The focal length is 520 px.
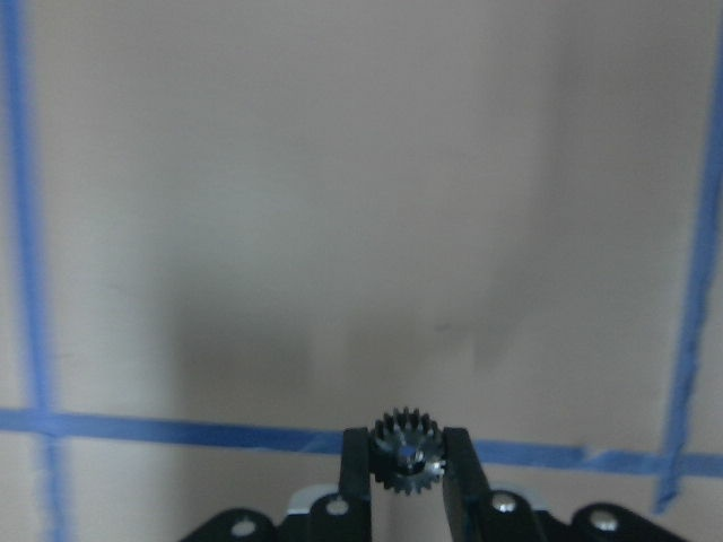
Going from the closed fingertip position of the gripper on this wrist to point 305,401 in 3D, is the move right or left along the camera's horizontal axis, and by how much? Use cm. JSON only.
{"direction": "left", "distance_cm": 3.5}

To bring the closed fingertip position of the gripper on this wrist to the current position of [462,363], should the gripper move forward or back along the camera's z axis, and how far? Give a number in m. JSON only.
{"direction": "forward", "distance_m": 0.039}

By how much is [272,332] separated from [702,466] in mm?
177

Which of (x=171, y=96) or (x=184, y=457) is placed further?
(x=184, y=457)

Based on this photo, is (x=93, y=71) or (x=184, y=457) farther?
(x=184, y=457)

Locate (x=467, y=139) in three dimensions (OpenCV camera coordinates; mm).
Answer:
(36, -47, 185)

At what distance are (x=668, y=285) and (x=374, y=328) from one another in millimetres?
110

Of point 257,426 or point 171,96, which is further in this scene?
point 257,426

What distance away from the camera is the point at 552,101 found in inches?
7.19

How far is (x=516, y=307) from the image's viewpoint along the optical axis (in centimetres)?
19.5

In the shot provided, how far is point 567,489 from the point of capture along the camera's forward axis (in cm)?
20.8

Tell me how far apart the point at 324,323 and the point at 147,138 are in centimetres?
9.2

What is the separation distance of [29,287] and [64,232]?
26 millimetres

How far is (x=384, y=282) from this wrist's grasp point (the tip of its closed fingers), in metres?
0.064

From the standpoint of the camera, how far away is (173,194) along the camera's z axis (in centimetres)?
18.9

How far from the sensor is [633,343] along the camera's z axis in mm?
198

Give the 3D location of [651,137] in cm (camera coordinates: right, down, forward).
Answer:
(10.1, -4.8, 18.5)

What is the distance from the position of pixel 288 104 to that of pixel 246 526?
0.444 ft

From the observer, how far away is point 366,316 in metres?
0.196

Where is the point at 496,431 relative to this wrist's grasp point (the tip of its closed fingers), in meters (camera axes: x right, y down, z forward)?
(0.039, 0.004, 0.044)

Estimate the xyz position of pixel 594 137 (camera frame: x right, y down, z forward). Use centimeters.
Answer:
(8.1, -4.8, 18.5)

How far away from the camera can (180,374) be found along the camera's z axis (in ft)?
0.658

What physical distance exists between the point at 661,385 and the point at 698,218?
64 mm

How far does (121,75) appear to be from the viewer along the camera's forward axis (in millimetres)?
182

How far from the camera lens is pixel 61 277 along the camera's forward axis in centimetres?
19.4
